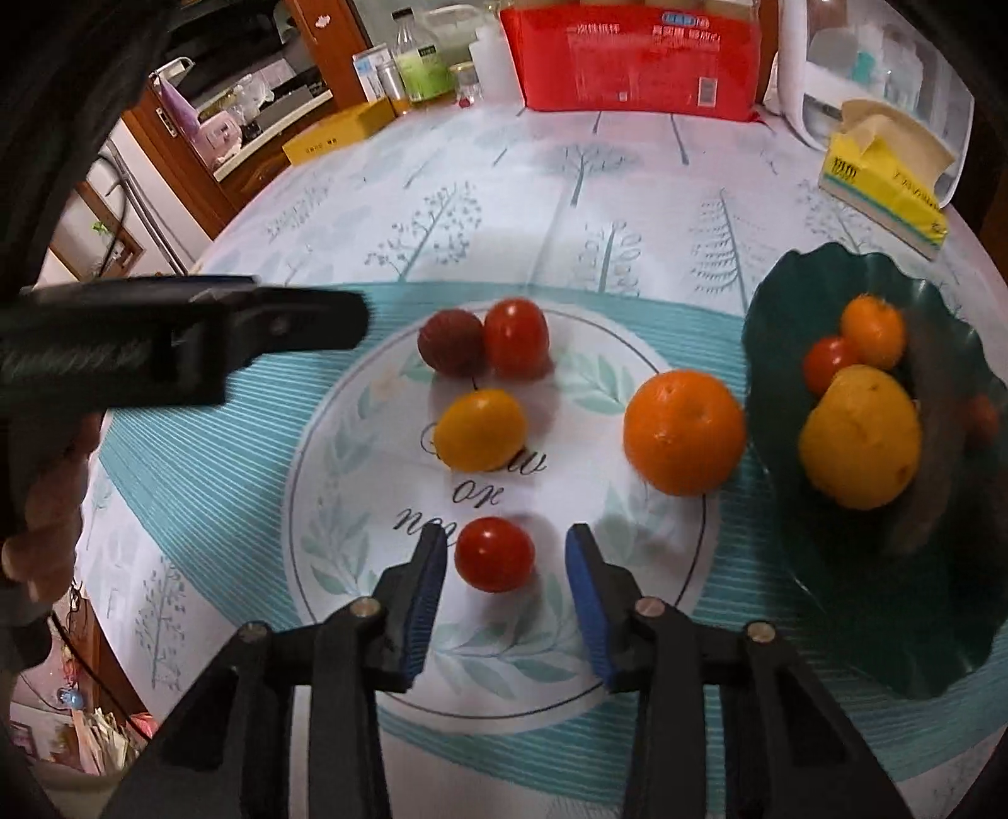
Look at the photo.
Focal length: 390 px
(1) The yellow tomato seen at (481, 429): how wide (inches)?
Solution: roughly 1.4 in
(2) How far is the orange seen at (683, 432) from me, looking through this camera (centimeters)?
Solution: It's about 11.3 cm away.
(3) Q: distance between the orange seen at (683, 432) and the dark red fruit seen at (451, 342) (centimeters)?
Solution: Approximately 9.9 cm.
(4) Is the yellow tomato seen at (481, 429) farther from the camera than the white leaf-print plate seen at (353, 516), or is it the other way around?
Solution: That's the white leaf-print plate.
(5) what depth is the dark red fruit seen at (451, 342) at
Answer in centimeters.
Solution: Around 15.9 cm.
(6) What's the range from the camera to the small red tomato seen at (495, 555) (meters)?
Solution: That's 0.121 m.
